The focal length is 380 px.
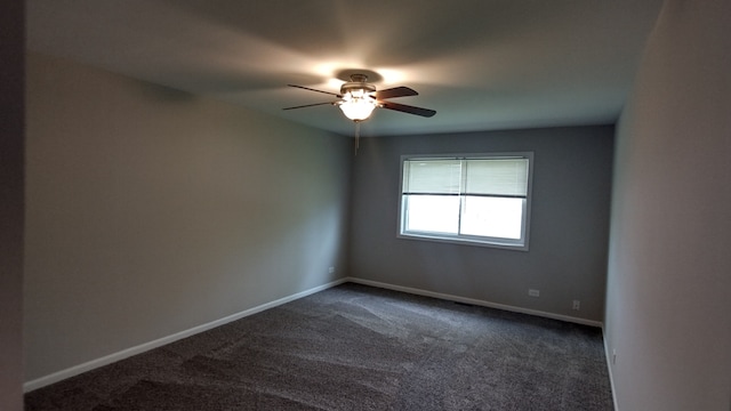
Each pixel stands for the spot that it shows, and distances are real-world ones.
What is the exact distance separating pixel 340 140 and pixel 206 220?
2.65 metres

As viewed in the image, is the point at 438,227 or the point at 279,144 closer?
the point at 279,144

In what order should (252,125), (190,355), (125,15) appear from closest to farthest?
(125,15) → (190,355) → (252,125)

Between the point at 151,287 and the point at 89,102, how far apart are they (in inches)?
65.6

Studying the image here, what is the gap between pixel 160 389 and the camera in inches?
112

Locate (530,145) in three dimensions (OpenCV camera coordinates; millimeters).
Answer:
(2125, -772, 4934)

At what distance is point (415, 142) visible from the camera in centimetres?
577

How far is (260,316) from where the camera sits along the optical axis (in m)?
4.50

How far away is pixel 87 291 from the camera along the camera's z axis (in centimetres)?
307

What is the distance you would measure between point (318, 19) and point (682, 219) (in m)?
1.86

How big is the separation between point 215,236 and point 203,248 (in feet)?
0.57

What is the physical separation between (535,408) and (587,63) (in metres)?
2.44

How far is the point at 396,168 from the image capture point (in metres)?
5.97

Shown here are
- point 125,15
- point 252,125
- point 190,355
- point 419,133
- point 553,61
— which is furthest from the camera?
point 419,133

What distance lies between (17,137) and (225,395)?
2.32m

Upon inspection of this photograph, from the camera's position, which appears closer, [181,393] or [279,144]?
[181,393]

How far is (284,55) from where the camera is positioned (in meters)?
2.61

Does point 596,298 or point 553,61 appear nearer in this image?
point 553,61

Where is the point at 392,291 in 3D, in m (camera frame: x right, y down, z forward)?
(0.41, 1.31, 5.84)

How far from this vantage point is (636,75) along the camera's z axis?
266 cm

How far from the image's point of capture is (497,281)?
5.17 m

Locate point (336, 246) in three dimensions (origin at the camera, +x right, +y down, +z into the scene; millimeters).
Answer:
(-463, 644, 6086)

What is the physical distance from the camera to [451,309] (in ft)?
16.5
